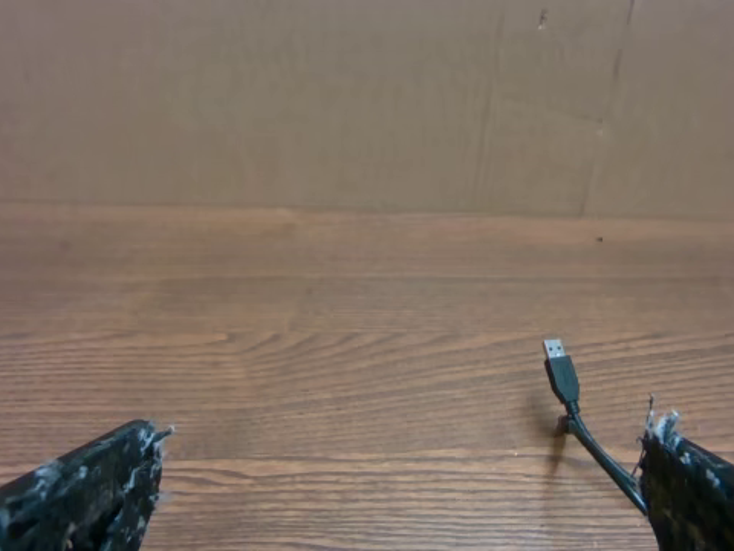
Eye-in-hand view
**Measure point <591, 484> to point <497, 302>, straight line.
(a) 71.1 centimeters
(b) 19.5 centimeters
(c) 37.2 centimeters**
(b) 19.5 centimeters

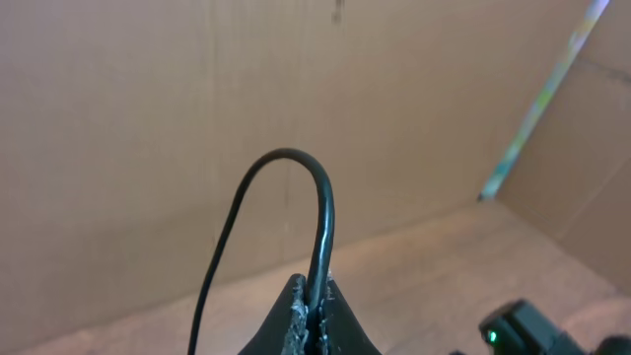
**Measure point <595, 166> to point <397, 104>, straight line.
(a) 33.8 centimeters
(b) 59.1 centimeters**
(b) 59.1 centimeters

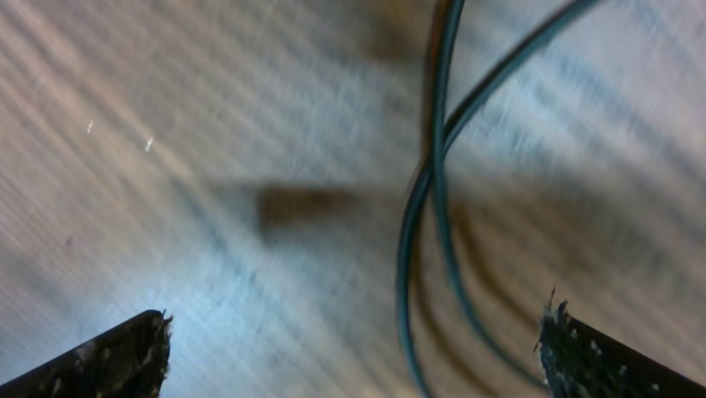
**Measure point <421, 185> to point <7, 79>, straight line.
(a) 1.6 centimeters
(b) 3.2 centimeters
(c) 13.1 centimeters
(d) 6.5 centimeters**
(c) 13.1 centimeters

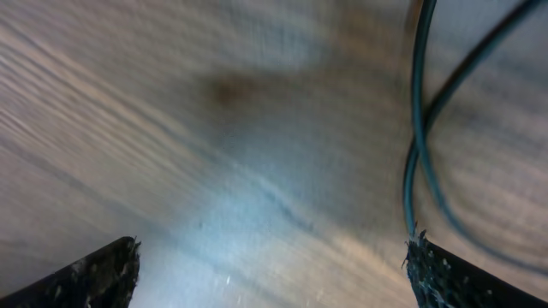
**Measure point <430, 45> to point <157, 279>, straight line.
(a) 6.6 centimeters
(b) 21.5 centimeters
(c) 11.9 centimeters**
(b) 21.5 centimeters

